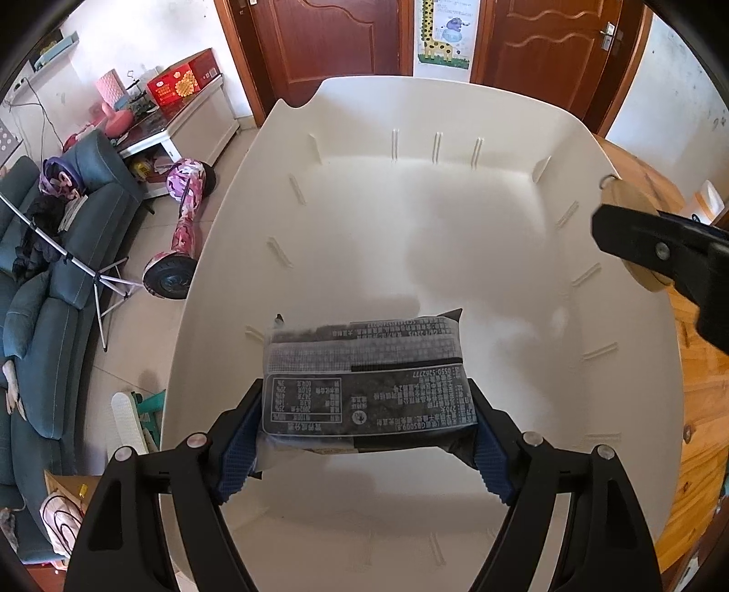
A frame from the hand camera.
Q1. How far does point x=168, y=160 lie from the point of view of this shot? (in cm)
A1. Around 102.5 centimetres

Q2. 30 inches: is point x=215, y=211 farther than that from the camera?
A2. Yep

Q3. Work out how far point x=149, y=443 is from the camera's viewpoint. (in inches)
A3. Around 24.6 inches

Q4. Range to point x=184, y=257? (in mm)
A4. Around 783 millimetres

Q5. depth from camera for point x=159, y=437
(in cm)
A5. Around 75.4 centimetres

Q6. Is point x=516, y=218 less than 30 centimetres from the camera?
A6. Yep

